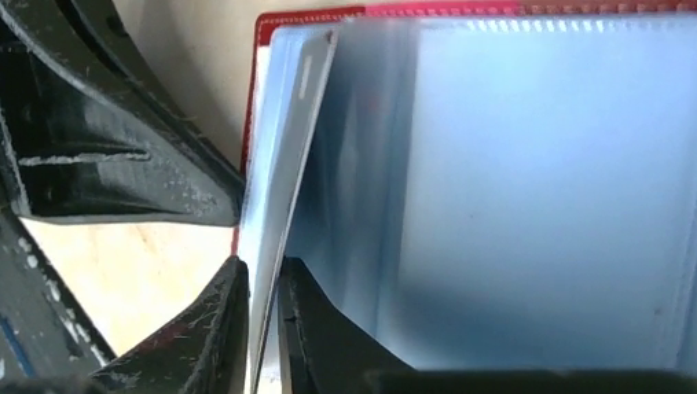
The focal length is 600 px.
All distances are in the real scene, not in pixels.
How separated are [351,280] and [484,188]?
48 millimetres

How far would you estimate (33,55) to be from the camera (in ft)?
0.62

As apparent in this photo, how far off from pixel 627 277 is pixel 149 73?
15.6 cm

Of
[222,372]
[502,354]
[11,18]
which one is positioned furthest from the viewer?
[11,18]

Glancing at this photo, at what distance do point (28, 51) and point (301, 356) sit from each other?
16.0 centimetres

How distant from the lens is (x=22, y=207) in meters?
0.20

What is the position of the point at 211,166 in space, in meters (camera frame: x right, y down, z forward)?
(-0.044, -0.010, 0.186)

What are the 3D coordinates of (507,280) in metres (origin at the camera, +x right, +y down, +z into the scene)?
(0.035, 0.019, 0.137)

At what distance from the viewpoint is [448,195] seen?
0.481 feet

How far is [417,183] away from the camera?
152 millimetres

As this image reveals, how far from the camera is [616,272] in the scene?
0.12 meters

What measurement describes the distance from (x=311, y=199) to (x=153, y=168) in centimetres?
5.6

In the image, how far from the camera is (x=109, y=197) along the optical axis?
20.2cm

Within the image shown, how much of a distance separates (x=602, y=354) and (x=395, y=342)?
5.2 centimetres

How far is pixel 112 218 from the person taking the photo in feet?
0.65

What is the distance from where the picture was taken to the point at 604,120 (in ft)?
0.40

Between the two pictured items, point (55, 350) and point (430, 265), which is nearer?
point (430, 265)

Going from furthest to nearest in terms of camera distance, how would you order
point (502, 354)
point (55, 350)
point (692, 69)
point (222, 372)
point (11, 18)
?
point (55, 350), point (11, 18), point (502, 354), point (692, 69), point (222, 372)

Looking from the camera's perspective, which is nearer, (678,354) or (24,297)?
(678,354)

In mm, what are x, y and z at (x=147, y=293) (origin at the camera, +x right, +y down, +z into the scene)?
(-88, 42, 253)

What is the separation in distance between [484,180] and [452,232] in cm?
1.5

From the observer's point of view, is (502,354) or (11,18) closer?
(502,354)

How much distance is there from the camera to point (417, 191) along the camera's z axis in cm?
15.2
